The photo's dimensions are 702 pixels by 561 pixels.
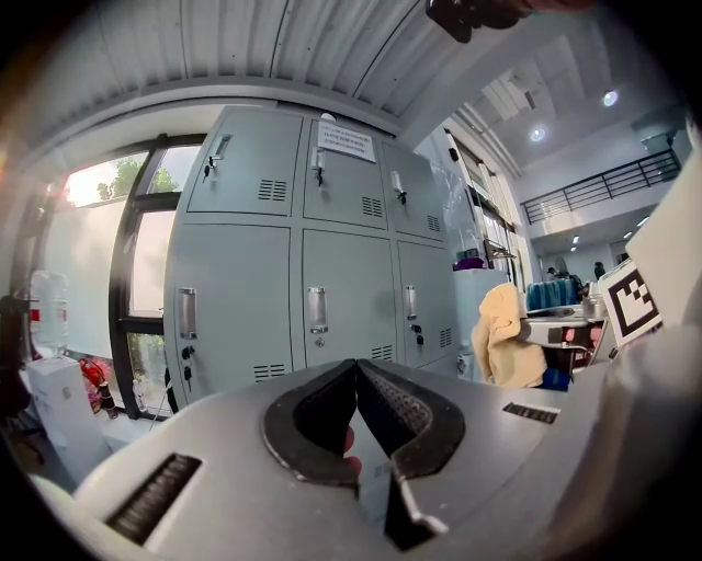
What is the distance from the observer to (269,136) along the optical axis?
1.234 ft

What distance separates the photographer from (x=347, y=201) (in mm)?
452

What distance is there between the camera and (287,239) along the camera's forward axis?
0.37 meters

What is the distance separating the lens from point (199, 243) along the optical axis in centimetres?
28.5

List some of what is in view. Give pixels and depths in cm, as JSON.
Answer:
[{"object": "white paper notice", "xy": [346, 142], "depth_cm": 48.3}]

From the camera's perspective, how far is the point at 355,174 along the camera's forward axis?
0.48 meters

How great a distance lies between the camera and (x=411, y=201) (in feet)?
1.87

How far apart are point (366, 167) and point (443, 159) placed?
201.5 cm

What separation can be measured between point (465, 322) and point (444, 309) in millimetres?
127

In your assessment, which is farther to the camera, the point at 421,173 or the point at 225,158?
the point at 421,173

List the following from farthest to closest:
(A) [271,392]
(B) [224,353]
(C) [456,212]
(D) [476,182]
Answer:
(D) [476,182]
(C) [456,212]
(B) [224,353]
(A) [271,392]

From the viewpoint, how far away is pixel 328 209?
424 mm

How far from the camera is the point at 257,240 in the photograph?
1.118 feet

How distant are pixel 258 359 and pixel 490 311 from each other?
1.406ft

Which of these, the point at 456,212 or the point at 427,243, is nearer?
the point at 427,243

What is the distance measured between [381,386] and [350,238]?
0.40 meters

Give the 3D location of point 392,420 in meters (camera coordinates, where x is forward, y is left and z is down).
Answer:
(0.068, -0.020, 0.071)

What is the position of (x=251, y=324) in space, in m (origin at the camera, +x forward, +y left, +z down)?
(0.314, 0.213, 0.096)
